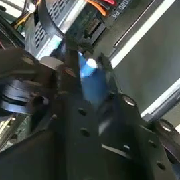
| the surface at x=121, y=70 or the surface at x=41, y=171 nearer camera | the surface at x=41, y=171 |
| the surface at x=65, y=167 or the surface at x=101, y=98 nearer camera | the surface at x=65, y=167 |
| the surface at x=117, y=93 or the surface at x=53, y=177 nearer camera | the surface at x=53, y=177 |
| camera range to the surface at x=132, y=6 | 15.0 centimeters |
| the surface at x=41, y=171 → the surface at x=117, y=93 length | 6.1 centimeters |
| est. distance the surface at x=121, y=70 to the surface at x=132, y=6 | 12.0 centimeters |
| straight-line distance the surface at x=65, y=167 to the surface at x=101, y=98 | 6.3 centimeters |
